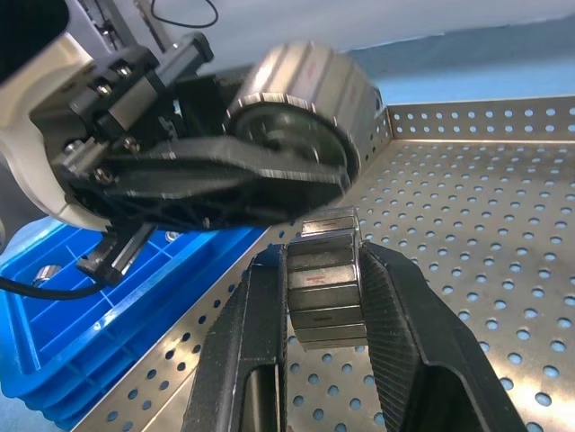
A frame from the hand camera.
22 inches — is point (462, 215) closer than that to the camera? True or false?
Answer:
true
distance from camera to point (153, 109), in inches? Tell me briefly.
Answer:
I'd say 4.5 inches.
Does point (138, 407) lie farther from the camera than point (429, 114)? True or false?
Answer:
false
